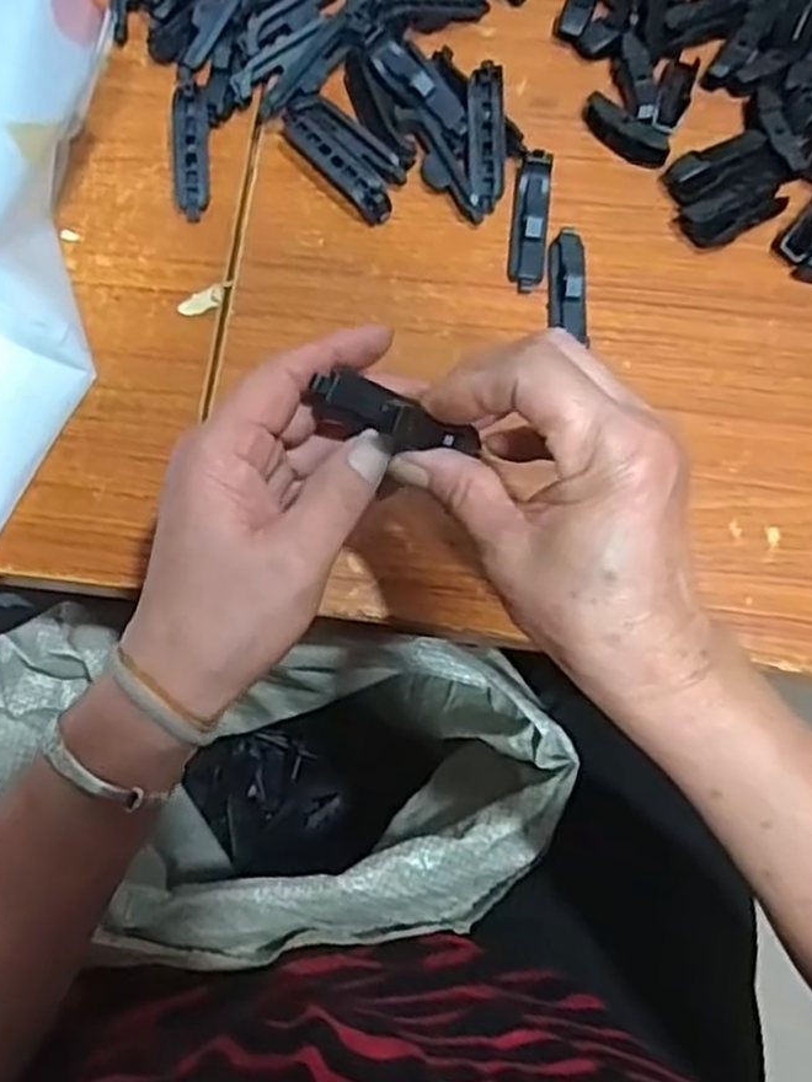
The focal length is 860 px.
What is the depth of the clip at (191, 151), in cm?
46.2
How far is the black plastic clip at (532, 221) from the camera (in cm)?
44.7
